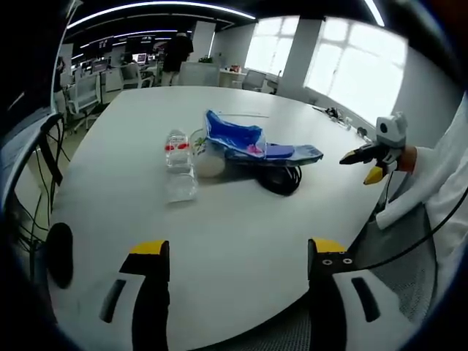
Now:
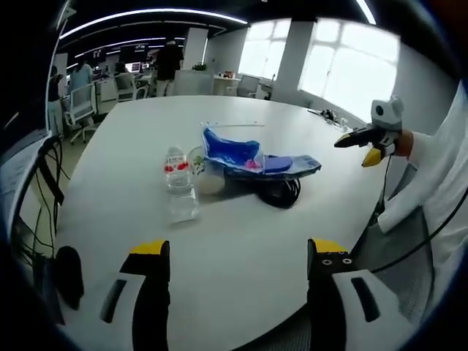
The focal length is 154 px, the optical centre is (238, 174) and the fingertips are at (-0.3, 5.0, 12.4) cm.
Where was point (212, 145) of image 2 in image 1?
[214, 126]
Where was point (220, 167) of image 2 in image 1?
[221, 149]
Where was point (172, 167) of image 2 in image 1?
[173, 146]
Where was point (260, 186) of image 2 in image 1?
[261, 172]
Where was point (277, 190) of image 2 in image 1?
[278, 177]
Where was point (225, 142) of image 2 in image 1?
[227, 125]
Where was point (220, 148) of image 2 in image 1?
[222, 131]
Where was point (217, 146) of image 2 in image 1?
[219, 128]
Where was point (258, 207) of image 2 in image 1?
[258, 192]
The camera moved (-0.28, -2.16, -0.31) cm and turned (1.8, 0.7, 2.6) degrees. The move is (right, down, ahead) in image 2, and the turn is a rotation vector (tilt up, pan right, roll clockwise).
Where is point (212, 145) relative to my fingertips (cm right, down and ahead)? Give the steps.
In image 1: (214, 126)
Lens distortion: small
With the camera's turn undone = (214, 126) rotated by (-1.8, -0.7, -2.6) degrees = (210, 132)
Disparity in y = 132 − 145 = -13 px
Pixels from centre = 132 − 174 = -42 px
Depth = (focal length × move down − pixels from centre × move ahead) ÷ disparity = (154 × (-2.16) − (-42) × (-0.31)) ÷ (-13) = (-332.64 − 13.02) ÷ (-13) = -345.66 ÷ (-13) = 26.6 cm
Right of the camera = (x − centre x) × depth ÷ focal length = (212 − 238) × 26.6 ÷ 154 = -4.5 cm
Down from the camera = (y − centre y) × depth ÷ focal length = (145 − 174) × 26.6 ÷ 154 = -5.0 cm
Offset = (right, down, depth) − fingertips = (-4.5, -5.0, 26.6) − (-0.3, 5.0, 12.4) = (-4.2, -10.0, 14.2) cm
Would closing now pinch that exact spot? no
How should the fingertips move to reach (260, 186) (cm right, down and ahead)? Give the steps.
In image 1: (261, 172)
Lens distortion: small
With the camera's turn undone = (261, 172) rotated by (-1.8, -0.7, -2.6) degrees = (259, 176)
Disparity in y = 176 − 186 = -10 px
Pixels from centre = 176 − 174 = 2 px
Depth = (focal length × move down − pixels from centre × move ahead) ÷ disparity = (154 × (-2.16) − 2 × (-0.31)) ÷ (-10) = (-332.64 − (-0.62)) ÷ (-10) = -332.02 ÷ (-10) = 33.2 cm
Right of the camera ≈ 4.8 cm
Down from the camera ≈ 2.8 cm
Offset = (right, down, depth) − fingertips = (4.8, 2.8, 33.2) − (-0.3, 5.0, 12.4) = (5.1, -2.2, 20.8) cm
Would closing now pinch that exact spot? no
